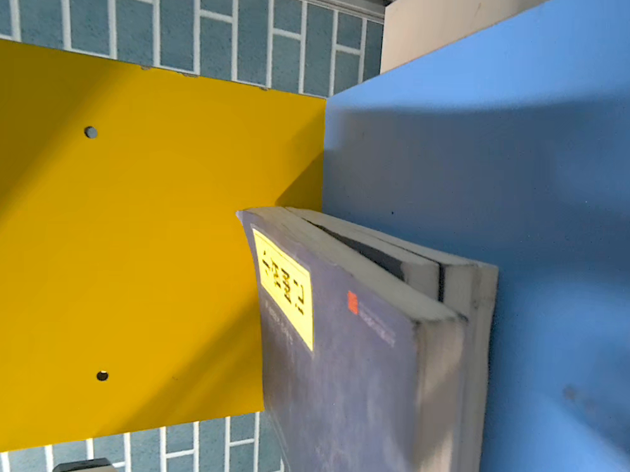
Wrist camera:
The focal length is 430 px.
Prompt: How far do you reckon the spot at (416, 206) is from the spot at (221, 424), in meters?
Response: 0.558 m

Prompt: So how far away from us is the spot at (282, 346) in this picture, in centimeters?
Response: It's about 23.5 cm away.

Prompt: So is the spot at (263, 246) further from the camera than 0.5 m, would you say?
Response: no

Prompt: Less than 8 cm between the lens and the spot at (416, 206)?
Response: no

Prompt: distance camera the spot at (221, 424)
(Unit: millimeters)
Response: Depth: 635 mm.

